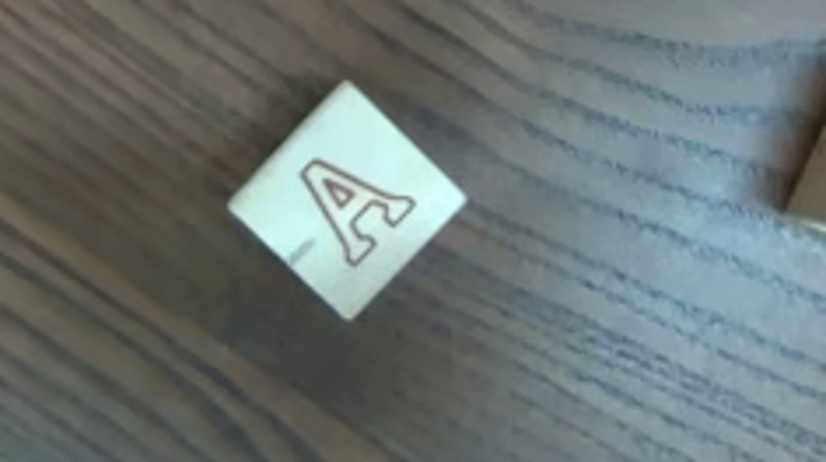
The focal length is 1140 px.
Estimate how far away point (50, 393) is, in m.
0.233
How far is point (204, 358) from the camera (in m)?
0.231
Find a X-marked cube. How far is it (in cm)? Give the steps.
Location: (344, 204)
Edges: (286, 140), (407, 262)
Span in pixels = sqrt((407 - 286)**2 + (262 - 140)**2) = 172 px
Actual span ~ 2.9 cm
Depth = focal length * actual span / span in pixels = 1140 * 2.9 / 172 = 19.2 cm
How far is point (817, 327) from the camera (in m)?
0.230
